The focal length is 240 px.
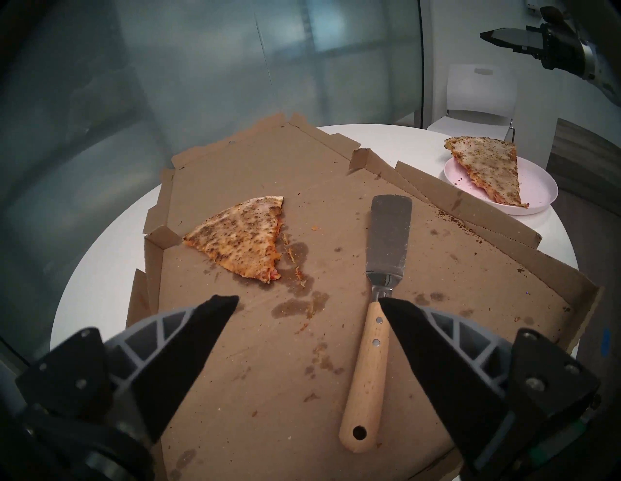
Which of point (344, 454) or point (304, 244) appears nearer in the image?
point (344, 454)

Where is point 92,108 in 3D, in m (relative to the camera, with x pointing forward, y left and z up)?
(0.519, 0.604, 0.362)

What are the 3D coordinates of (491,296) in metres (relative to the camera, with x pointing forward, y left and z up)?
(0.206, -0.174, -0.055)

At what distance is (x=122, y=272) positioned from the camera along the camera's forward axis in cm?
37.0

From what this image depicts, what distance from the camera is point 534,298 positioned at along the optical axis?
191mm

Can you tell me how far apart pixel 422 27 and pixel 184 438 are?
2180mm

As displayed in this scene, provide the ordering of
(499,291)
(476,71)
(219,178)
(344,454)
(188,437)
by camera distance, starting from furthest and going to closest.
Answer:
(476,71)
(219,178)
(499,291)
(188,437)
(344,454)

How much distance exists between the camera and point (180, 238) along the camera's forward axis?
1.221 feet

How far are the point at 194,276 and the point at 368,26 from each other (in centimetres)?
144.4

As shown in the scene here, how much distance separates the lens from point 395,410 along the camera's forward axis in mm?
156

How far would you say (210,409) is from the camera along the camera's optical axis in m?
0.178

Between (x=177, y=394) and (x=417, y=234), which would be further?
(x=417, y=234)

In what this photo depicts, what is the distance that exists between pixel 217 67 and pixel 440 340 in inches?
37.34

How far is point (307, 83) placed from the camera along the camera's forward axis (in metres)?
0.972

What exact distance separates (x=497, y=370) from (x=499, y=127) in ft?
6.033

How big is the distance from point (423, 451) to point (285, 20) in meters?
1.189

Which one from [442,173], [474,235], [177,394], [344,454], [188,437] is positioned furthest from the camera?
[442,173]

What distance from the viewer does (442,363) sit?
7.0cm

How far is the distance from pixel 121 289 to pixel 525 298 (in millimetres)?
525

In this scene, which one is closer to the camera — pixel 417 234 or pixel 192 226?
pixel 417 234

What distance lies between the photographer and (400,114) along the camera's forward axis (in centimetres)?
157.0

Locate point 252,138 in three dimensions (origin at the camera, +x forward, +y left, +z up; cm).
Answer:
(74.8, 18.2, 32.6)

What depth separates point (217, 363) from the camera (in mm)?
209
